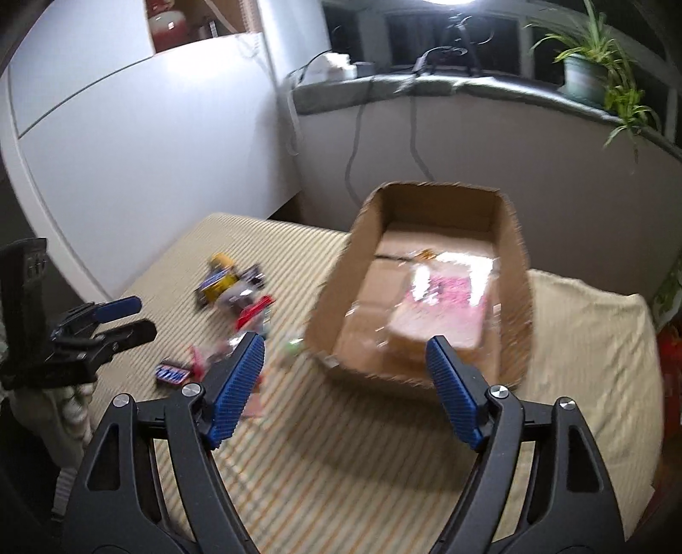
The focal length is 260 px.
Operator: Say the depth of the spot at pixel (x=200, y=262).
Robot: 393 millimetres.
Operator: Which sits further from the lens, the spot at pixel (x=163, y=111) or the spot at pixel (x=235, y=125)?
Robot: The spot at pixel (x=235, y=125).
Operator: Which is nearer to us in this shot, the spot at pixel (x=448, y=84) or the spot at pixel (x=206, y=133)?
Robot: The spot at pixel (x=448, y=84).
Operator: Measure the straight-line distance from the spot at pixel (x=235, y=125) to the spot at pixel (x=206, y=133).
Robot: 88 millimetres.
